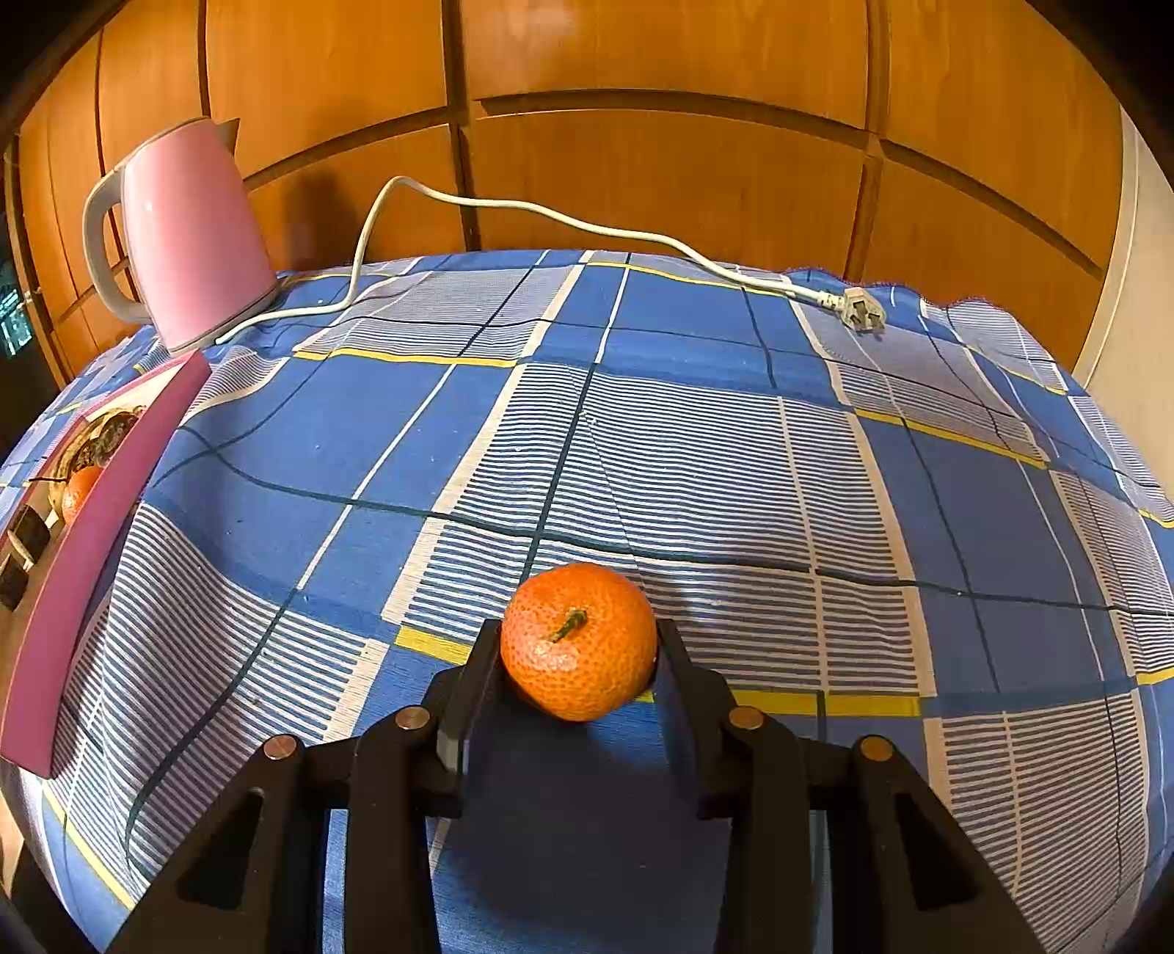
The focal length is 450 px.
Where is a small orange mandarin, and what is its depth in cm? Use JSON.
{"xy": [577, 627], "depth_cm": 9.5}
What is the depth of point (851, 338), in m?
0.252
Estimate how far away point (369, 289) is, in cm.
31.7
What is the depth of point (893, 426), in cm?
18.7
